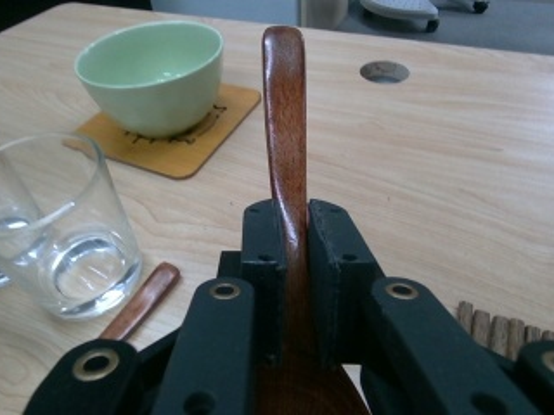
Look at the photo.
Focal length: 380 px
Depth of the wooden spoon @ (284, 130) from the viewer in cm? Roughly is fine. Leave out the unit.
11
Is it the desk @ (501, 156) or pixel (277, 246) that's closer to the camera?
pixel (277, 246)
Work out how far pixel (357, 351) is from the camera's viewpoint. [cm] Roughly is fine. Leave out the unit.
8
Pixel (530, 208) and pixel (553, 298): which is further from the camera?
pixel (530, 208)
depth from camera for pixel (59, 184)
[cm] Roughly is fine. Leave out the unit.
22
